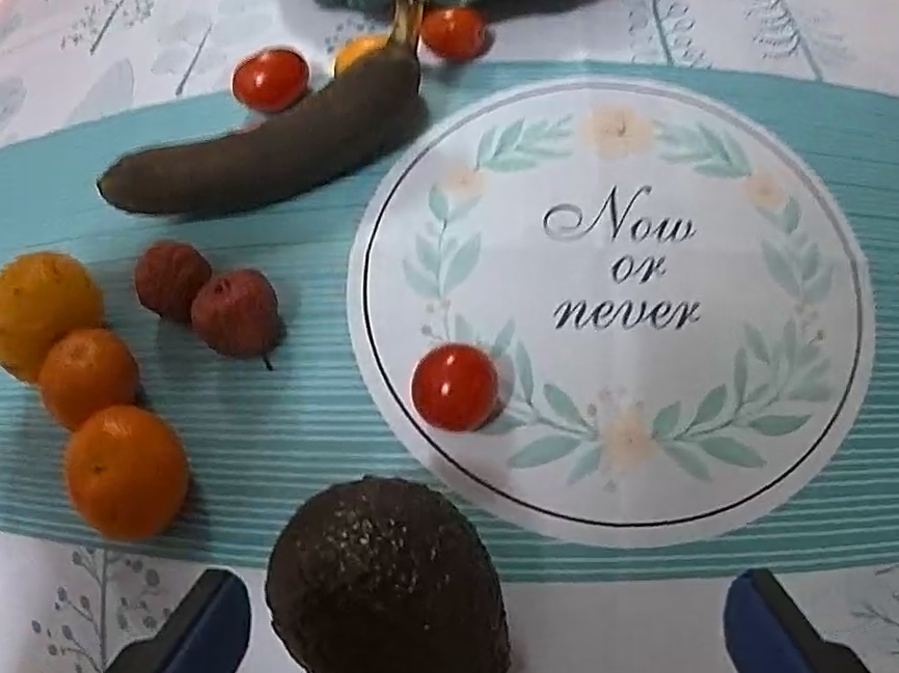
Operator: Scanning the photo from left to right, which object comes up first: the small orange fruit at (124, 459) or the red tomato at (453, 389)?
Robot: the small orange fruit
Operator: Hauling the small orange fruit at (124, 459) over to the red tomato at (453, 389), which side of the small orange fruit at (124, 459) is the trailing side, left or right?
Robot: left
